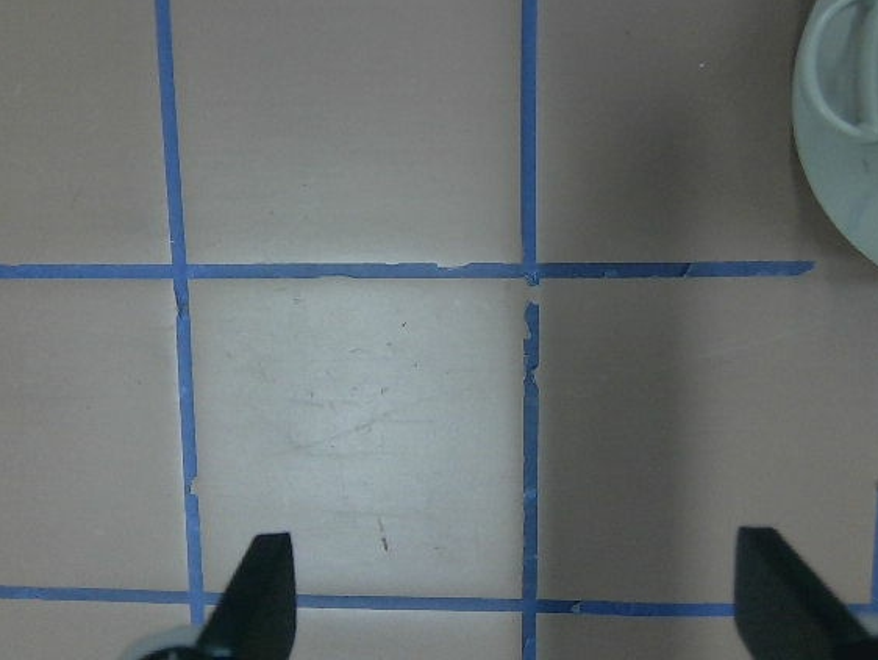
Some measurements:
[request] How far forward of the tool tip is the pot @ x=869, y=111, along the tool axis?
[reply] 20 centimeters.
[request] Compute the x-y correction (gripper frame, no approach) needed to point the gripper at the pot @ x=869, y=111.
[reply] 18 centimeters to the right, 12 centimeters up.
